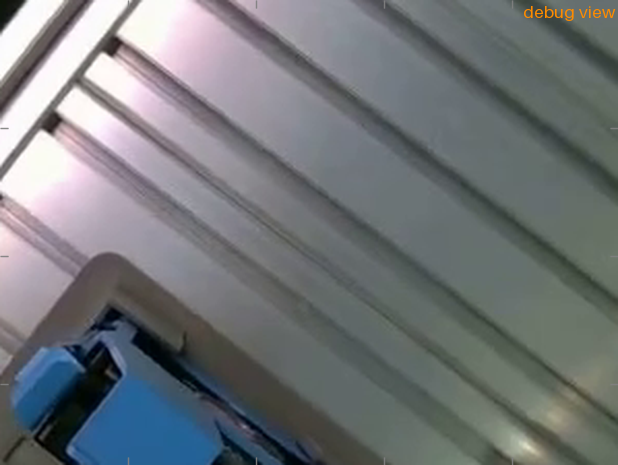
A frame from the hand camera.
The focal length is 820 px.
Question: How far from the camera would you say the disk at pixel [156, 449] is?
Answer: About 167 mm from the camera.

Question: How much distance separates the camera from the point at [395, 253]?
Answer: I'd estimate 341 mm.

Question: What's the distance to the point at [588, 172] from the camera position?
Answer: Roughly 356 mm.

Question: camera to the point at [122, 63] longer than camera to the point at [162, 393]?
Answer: Yep.

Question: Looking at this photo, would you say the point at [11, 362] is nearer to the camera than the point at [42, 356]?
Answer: Nope.

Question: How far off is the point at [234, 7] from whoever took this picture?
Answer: Approximately 336 mm.

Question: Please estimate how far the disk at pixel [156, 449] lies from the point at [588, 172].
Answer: Approximately 248 mm.

